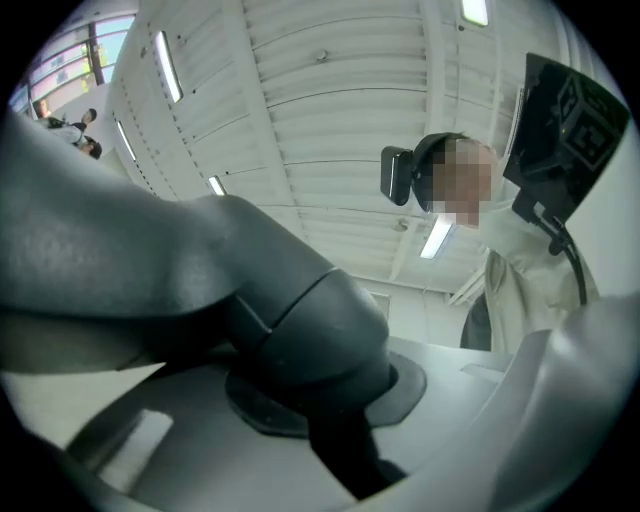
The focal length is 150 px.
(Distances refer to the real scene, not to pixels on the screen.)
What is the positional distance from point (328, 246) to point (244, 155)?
6.651 feet

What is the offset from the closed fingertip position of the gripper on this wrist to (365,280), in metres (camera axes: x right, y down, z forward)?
(1.004, 0.533, 3.042)

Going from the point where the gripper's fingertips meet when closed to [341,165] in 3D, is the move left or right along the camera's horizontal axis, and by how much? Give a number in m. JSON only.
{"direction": "right", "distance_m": 0.253}

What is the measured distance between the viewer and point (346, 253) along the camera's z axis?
2.779m

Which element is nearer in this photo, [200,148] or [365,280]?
[200,148]

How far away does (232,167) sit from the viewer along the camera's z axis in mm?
1992

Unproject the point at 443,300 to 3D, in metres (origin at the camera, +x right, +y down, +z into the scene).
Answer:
(2.396, 0.906, 2.343)

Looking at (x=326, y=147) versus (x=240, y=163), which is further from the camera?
(x=240, y=163)

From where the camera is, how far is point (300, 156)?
163.7cm

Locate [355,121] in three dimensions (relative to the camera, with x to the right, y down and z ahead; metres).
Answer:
(0.357, -1.282, 1.164)

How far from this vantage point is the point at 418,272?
2.438 metres

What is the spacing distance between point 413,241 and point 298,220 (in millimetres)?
1831

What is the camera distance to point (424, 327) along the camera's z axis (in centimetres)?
211.4

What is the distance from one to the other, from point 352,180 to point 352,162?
220mm

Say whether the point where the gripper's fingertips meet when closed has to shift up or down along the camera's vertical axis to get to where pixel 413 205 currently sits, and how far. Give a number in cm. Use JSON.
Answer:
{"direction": "up", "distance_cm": 60.8}

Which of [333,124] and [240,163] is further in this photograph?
[240,163]

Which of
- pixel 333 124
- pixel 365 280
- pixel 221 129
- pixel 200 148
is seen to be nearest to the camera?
pixel 333 124

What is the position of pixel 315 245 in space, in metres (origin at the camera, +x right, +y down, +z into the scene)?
(-0.062, -0.155, 2.905)

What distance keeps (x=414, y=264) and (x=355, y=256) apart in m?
1.059

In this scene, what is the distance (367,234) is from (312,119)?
1.690 meters

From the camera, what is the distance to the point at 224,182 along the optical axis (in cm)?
228.5

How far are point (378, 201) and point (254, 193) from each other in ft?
6.288

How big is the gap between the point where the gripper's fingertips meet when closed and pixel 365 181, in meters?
1.838

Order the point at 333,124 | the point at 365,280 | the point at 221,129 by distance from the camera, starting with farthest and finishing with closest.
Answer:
the point at 365,280, the point at 221,129, the point at 333,124

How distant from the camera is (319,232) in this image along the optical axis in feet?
8.474

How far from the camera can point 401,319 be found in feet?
7.736

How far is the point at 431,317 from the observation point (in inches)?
86.26
